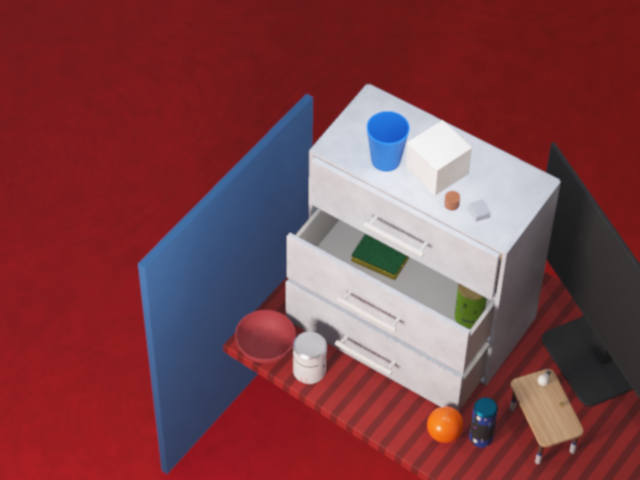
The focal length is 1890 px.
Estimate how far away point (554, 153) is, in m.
4.123
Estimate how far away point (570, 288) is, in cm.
430.5
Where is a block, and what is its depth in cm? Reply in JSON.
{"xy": [479, 210], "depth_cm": 392.5}
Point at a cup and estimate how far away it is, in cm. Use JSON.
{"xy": [387, 139], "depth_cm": 401.9}
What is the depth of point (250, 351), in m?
4.333
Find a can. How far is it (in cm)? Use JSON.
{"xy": [309, 357], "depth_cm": 420.2}
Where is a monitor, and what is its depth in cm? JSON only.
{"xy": [596, 290], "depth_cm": 417.0}
